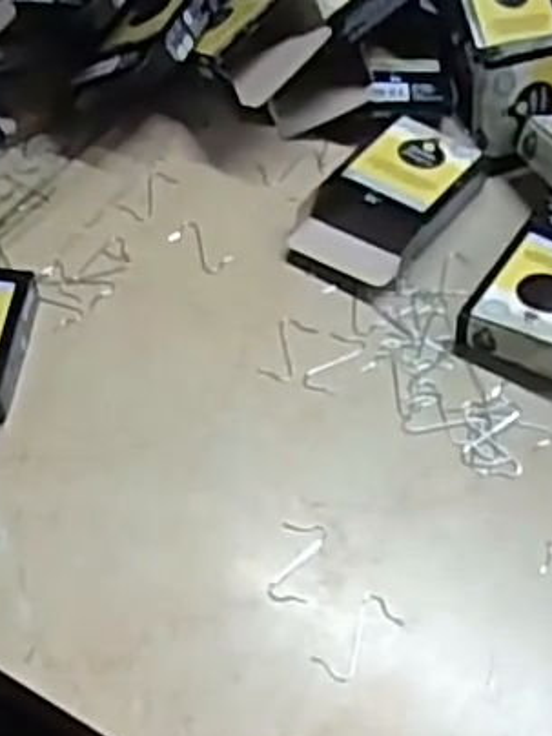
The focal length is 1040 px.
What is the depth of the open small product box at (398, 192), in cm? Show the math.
Endpoints: (458, 134), (327, 270)
Physical size ≈ 9.0 cm
Apparent size = sqrt((458 - 327)^2 + (270 - 134)^2) = 189 px
Depth = focal length * physical size / apparent size = 1040 * 9.0 / 189 = 49.5 cm
